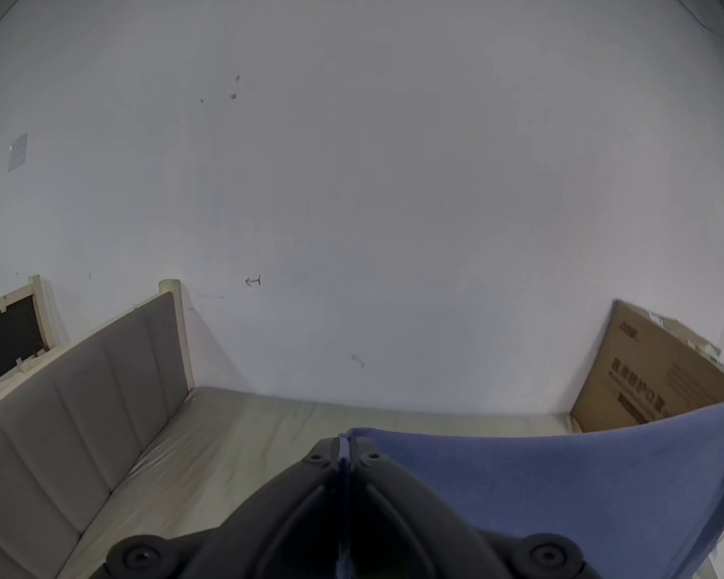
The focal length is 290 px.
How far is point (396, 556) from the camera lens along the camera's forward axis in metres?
0.054

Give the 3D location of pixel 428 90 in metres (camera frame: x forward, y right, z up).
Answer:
(0.665, 0.185, 0.545)

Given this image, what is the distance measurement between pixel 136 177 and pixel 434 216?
3.040 ft

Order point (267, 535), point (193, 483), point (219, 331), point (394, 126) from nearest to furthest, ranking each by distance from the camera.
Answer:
point (267, 535)
point (193, 483)
point (394, 126)
point (219, 331)

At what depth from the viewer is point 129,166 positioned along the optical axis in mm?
691

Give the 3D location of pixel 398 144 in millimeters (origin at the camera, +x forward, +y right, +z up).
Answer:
(710, 99, 386)

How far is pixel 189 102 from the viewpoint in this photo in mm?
652

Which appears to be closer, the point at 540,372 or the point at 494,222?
the point at 494,222

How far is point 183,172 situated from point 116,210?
311mm

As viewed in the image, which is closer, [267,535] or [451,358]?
[267,535]

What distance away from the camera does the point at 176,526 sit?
1.258 feet

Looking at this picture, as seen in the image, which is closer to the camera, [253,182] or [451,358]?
[253,182]

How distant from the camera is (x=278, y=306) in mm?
829

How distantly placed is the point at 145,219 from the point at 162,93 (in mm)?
418

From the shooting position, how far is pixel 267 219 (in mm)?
760

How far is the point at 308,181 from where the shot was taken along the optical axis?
0.735m

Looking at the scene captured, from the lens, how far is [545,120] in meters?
0.673

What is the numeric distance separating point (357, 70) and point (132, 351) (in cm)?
93.8

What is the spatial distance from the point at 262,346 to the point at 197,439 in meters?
0.352

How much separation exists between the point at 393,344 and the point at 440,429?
0.318 metres

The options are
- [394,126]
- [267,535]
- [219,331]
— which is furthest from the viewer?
[219,331]

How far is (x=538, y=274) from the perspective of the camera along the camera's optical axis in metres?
0.805

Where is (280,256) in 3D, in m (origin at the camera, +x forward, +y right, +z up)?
(0.789, -0.225, 0.094)
